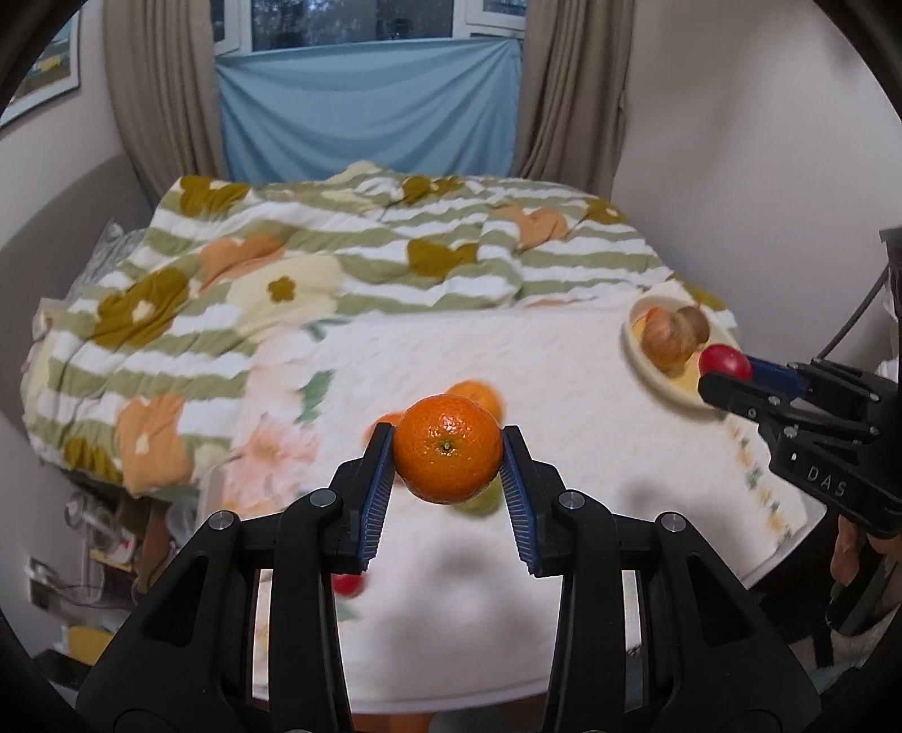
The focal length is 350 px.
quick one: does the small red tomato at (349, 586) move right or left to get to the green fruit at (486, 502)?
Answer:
right
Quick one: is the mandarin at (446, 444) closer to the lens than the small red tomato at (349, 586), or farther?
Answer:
closer
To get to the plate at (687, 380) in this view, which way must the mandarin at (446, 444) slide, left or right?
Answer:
right
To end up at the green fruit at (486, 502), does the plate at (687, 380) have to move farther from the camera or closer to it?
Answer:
closer
